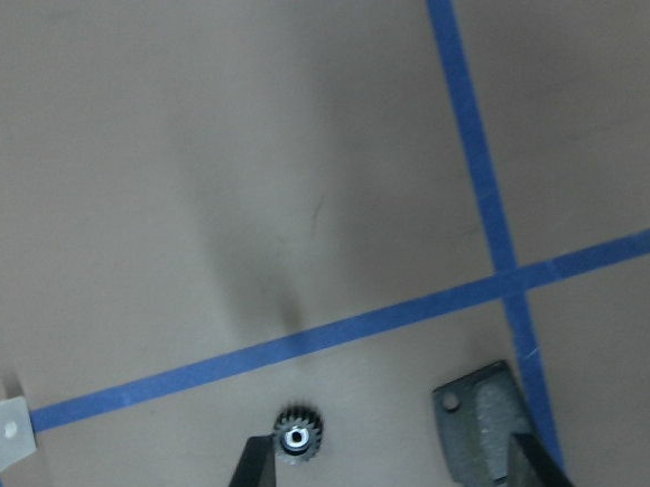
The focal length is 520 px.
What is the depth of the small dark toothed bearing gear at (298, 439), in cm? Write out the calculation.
Physical size: about 2.3 cm
Edge pixels: (298, 406), (298, 462)
Size in the image = 462 - 406 = 56 px
Depth = focal length * physical size / size in the image = 520 * 2.3 / 56 = 21.4 cm
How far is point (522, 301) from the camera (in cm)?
22.1
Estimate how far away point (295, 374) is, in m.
0.226
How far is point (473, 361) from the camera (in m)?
0.224
